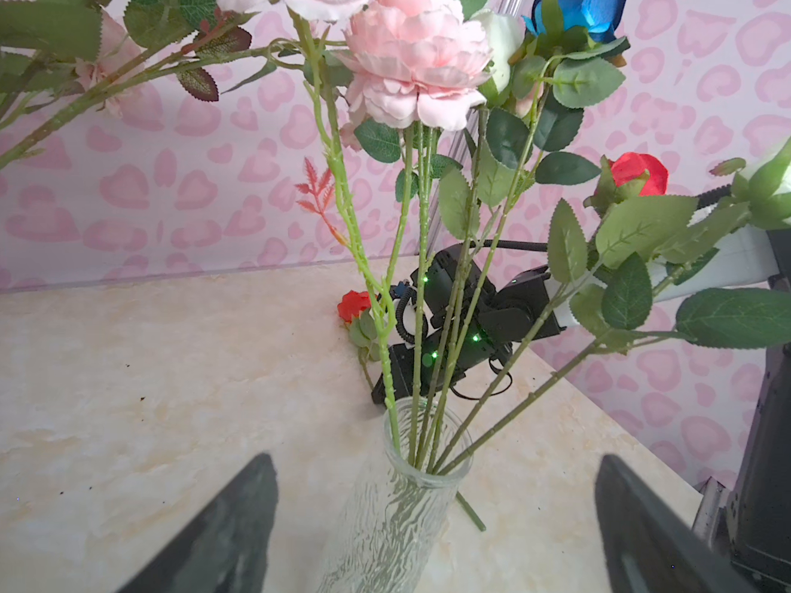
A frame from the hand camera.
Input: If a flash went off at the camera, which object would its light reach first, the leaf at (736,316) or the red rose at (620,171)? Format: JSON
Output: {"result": "the leaf"}
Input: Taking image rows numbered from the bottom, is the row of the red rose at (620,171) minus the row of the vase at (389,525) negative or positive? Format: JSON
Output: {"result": "positive"}
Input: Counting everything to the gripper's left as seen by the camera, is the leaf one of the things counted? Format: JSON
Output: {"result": "no"}
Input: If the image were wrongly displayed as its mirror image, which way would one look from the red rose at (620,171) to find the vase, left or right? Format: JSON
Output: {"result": "right"}
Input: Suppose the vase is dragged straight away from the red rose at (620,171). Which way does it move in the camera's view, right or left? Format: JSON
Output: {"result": "left"}
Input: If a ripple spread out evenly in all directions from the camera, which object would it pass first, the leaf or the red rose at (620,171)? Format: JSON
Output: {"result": "the leaf"}
